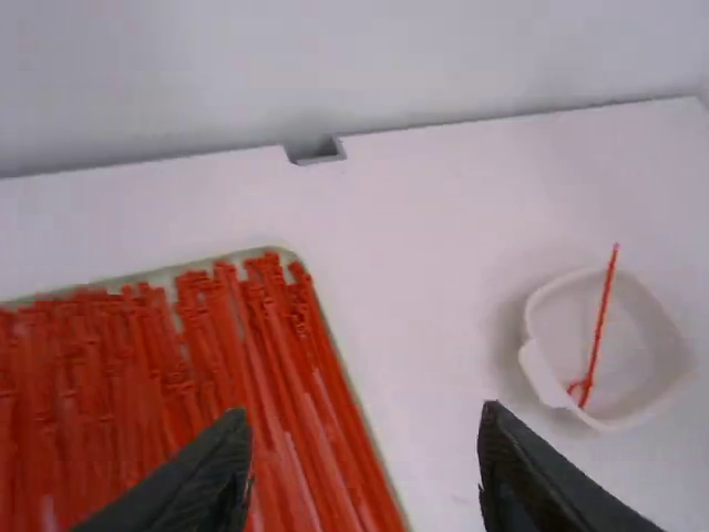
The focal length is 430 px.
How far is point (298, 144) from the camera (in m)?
0.48
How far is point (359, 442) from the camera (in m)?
0.33
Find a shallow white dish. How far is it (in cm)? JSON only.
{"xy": [646, 362], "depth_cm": 46.5}
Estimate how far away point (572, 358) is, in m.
0.44
